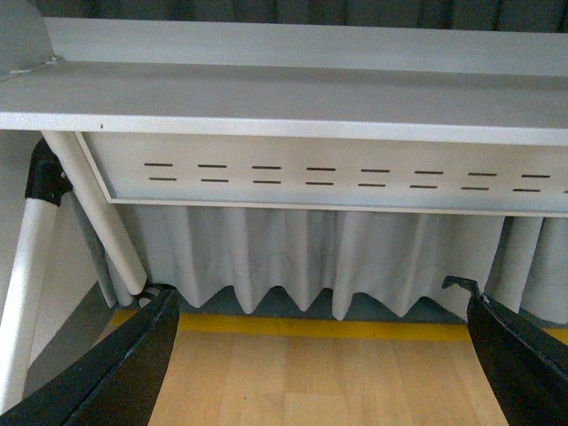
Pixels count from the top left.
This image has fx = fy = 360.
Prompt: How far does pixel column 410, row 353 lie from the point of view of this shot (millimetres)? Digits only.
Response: 769

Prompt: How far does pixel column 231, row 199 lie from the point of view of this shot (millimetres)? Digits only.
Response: 607

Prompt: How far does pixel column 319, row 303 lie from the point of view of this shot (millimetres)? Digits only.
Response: 855

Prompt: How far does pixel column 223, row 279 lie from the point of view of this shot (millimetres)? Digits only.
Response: 837

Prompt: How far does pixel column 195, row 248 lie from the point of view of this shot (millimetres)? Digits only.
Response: 743

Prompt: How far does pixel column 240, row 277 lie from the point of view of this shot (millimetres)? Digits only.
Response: 758

